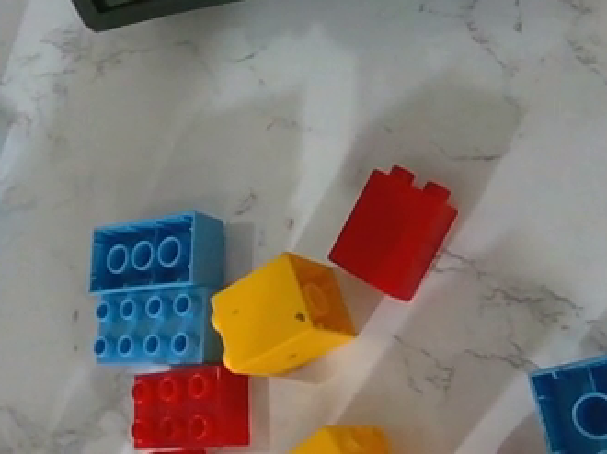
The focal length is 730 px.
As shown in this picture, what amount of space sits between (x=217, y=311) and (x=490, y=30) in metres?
0.147

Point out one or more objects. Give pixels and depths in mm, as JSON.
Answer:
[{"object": "loose legos", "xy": [173, 293], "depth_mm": 306}]

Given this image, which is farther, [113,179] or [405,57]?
[113,179]

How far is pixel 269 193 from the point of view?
1.033 feet

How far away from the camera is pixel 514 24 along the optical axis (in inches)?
10.62

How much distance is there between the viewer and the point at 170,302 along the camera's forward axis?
30.5cm

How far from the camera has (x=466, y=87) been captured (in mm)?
275

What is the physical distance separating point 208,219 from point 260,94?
0.063 meters

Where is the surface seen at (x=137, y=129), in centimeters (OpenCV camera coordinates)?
(-8.6, -5.0, 37.1)

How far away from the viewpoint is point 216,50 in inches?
13.88

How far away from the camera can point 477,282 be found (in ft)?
0.837

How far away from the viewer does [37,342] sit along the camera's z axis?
1.240 ft

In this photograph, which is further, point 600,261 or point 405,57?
point 405,57

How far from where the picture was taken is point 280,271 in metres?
0.264

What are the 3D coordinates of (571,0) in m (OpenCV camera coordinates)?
(0.094, -0.080, 0.260)

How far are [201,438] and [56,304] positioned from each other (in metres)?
0.142

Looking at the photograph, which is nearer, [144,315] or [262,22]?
[144,315]

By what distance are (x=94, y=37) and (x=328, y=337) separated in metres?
0.243
